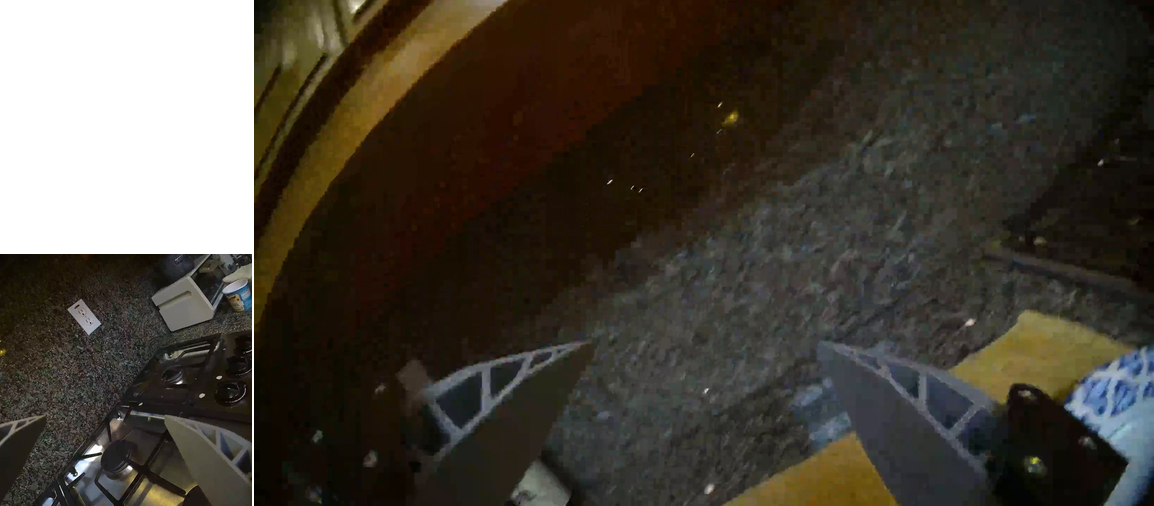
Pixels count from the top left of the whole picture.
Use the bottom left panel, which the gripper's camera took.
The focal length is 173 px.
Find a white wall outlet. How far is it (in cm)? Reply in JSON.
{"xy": [84, 316], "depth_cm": 59.3}
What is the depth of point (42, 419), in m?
0.100
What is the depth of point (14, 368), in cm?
47.9
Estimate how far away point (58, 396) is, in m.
0.535
